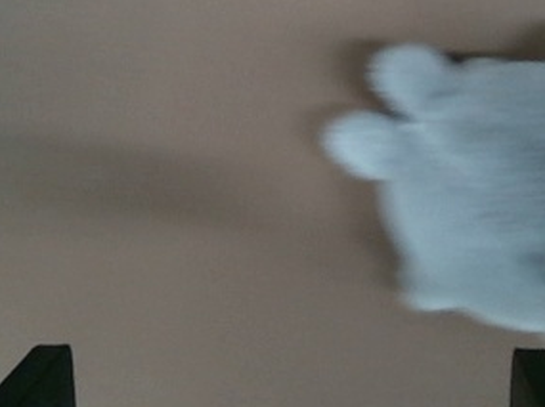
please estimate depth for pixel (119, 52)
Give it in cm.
26.2 cm
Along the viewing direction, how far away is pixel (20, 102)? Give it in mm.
270 mm
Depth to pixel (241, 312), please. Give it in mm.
303 mm
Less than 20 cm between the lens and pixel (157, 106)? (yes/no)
no
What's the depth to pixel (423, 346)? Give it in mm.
309 mm
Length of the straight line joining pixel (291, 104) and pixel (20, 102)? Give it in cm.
9.7 cm
